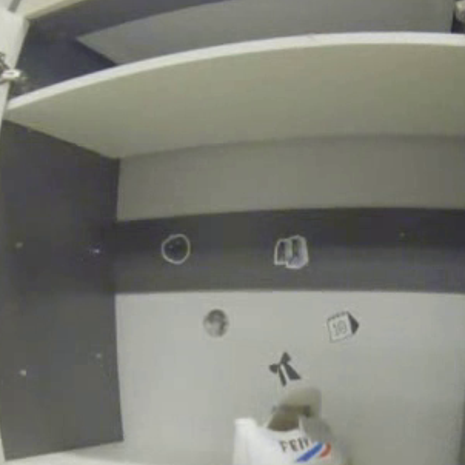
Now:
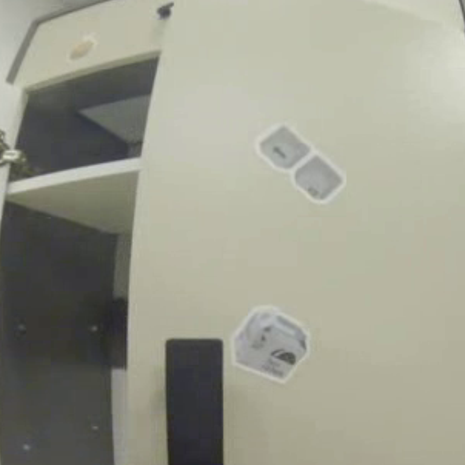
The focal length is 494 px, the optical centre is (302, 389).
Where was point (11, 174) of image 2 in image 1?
[10, 91]
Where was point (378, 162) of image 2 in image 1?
moved
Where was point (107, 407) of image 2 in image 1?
[110, 333]
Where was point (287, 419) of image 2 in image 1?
moved
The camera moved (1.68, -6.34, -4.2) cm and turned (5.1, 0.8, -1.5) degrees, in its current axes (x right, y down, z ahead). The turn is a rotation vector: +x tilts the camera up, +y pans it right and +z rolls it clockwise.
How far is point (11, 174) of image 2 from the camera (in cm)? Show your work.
In image 1: (10, 91)
Lens distortion: too large to triangulate
Estimated depth: about 45.3 cm
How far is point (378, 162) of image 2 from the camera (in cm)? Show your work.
In image 1: it moved, so can't triangulate
Estimated depth: about 32.6 cm
